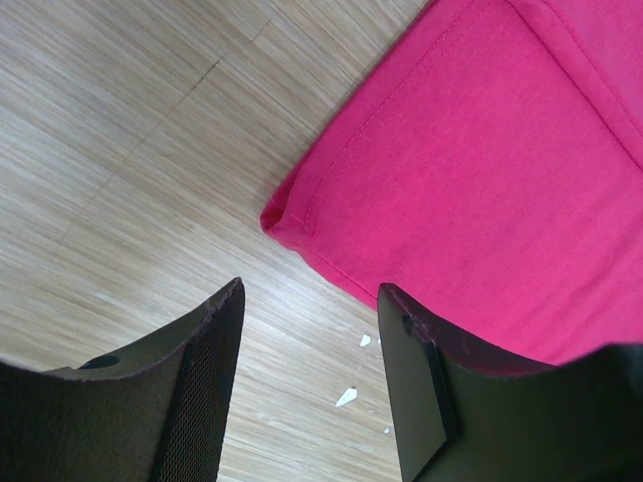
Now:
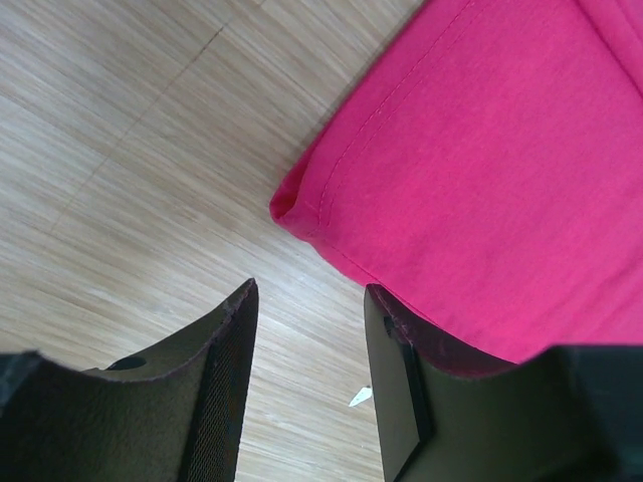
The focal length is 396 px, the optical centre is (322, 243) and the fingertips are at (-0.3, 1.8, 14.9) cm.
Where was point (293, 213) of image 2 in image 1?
[281, 225]
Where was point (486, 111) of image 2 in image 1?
[459, 133]
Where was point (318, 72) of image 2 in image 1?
[305, 99]
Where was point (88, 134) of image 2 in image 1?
[98, 153]
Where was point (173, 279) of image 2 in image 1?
[171, 284]
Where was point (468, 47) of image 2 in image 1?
[441, 76]
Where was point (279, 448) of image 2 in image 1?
[269, 445]
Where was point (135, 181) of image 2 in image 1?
[138, 195]
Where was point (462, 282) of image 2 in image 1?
[441, 290]
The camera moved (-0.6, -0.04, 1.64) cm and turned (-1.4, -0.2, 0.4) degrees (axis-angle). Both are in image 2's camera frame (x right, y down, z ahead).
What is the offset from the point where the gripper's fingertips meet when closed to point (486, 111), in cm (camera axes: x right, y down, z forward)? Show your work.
In image 1: (459, 133)
Lens distortion: small
Corrected for the turn = (459, 133) rotated by (1.4, 0.2, -0.4) degrees = (461, 121)
Parallax in x = 461 - 486 = -25 px
Pixels from centre = 461 - 322 = 139 px
Depth = (focal length * move right - pixels from centre * move ahead) / parallax = (396 * (-0.6) - 139 * 1.64) / (-25) = (-237.6 - 227.96) / (-25) = -465.56 / (-25) = 18.6 cm
Right of the camera = (x - centre x) * depth / focal length = (486 - 322) * 18.6 / 396 = 7.7 cm
Down from the camera = (y - centre y) * depth / focal length = (111 - 243) * 18.6 / 396 = -6.2 cm
Offset = (right, down, depth) - fingertips = (7.7, -6.2, 18.6) - (-0.3, 1.8, 14.9) = (8.0, -8.0, 3.7) cm
Between the fingers? no
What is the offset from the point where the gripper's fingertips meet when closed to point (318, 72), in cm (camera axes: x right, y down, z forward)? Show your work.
In image 1: (305, 99)
Lens distortion: small
Corrected for the turn = (305, 99) rotated by (1.4, 0.2, -0.4) degrees = (305, 88)
Parallax in y = 88 - 72 = 16 px
Pixels from centre = 88 - 243 = -155 px
Depth = (focal length * move down - pixels from centre * move ahead) / parallax = (396 * (-0.04) - (-155) * 1.64) / 16 = (-15.84 - (-254.2)) / 16 = 238.36 / 16 = 14.9 cm
Right of the camera = (x - centre x) * depth / focal length = (318 - 322) * 14.9 / 396 = -0.2 cm
Down from the camera = (y - centre y) * depth / focal length = (72 - 243) * 14.9 / 396 = -6.4 cm
Offset = (right, down, depth) - fingertips = (-0.2, -6.4, 14.9) - (-0.3, 1.8, 14.9) = (0.1, -8.2, 0.0) cm
Between the fingers? no
